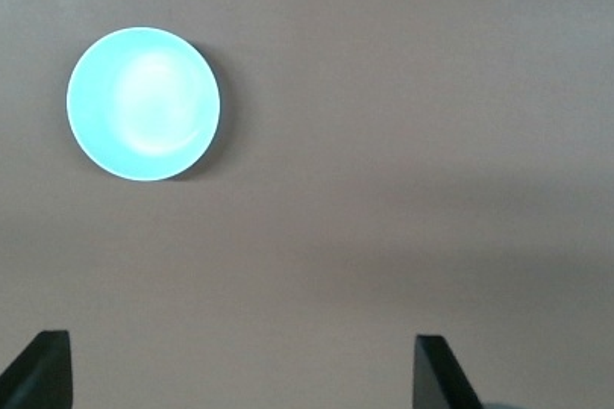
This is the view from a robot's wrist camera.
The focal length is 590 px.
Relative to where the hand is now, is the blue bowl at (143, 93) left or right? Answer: Left!
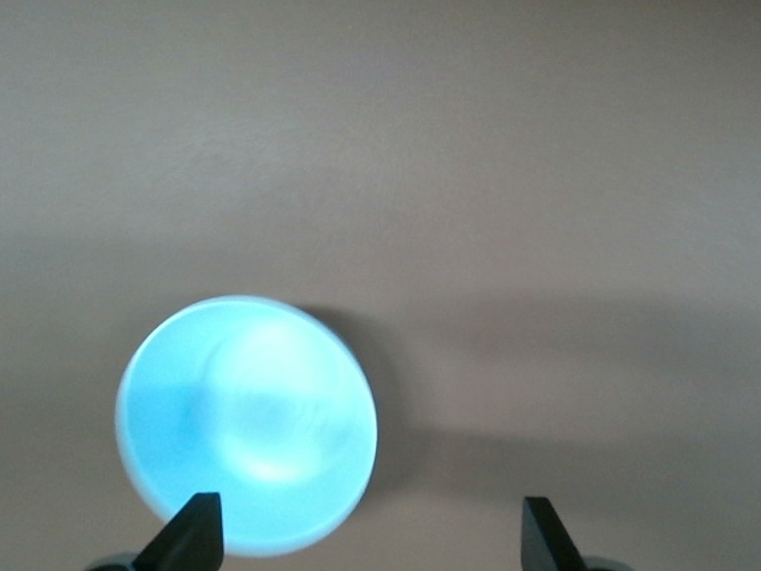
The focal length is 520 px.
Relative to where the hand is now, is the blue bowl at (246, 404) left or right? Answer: Left!
